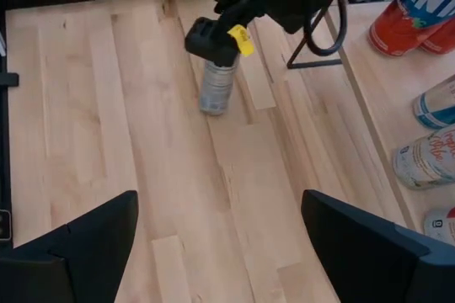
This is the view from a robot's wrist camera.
Q: Do you know how far the fingertips are from the can seen at <217, 84>? [millimeters]
A: 306
